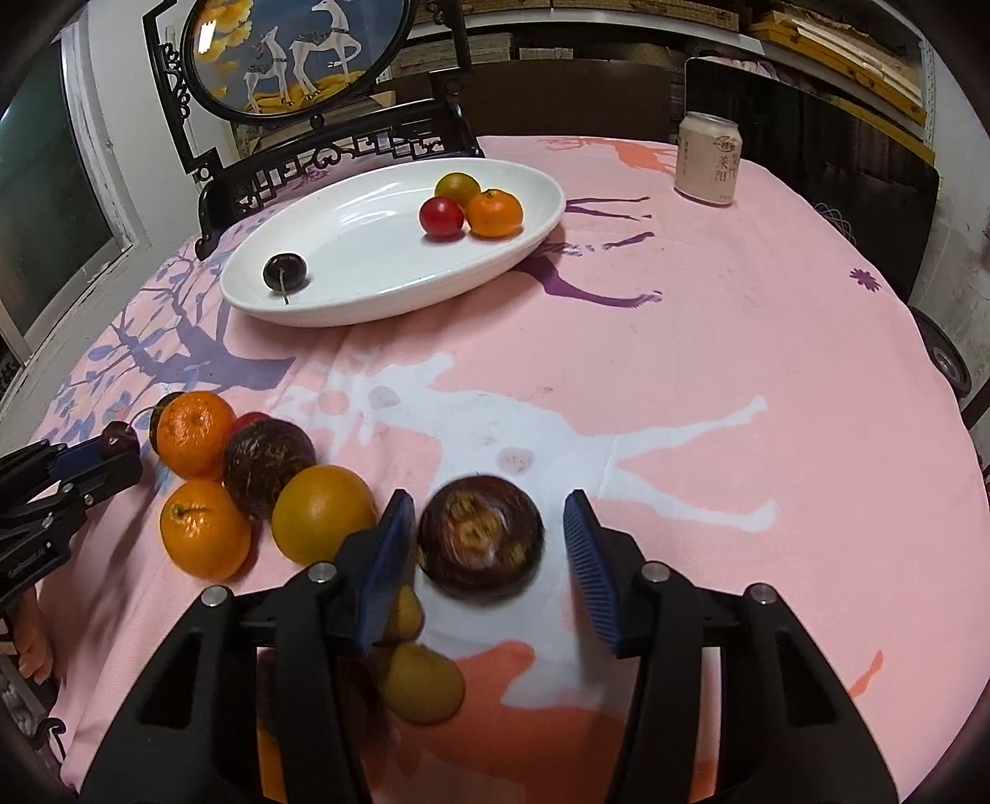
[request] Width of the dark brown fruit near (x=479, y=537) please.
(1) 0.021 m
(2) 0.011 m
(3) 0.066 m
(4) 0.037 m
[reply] 4
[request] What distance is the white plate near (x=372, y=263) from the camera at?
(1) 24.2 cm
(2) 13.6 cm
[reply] 1
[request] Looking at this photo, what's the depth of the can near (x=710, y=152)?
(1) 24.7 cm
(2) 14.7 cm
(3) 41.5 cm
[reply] 1
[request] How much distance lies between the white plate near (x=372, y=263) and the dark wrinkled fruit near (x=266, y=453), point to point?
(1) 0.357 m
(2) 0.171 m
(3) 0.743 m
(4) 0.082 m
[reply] 2
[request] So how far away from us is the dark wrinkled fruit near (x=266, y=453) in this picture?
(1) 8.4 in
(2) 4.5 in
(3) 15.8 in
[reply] 2
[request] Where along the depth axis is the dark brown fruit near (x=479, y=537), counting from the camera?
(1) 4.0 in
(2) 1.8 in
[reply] 1
